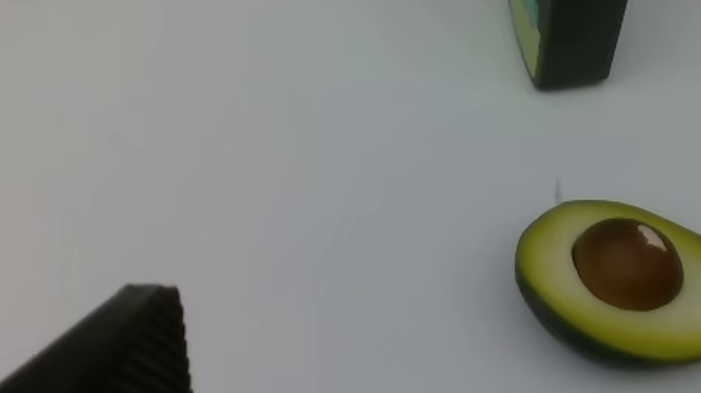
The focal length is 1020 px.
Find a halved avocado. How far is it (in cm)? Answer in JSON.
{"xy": [640, 280], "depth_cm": 35.7}
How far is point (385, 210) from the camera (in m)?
0.42
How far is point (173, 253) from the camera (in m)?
0.40
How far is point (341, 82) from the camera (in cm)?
45.6
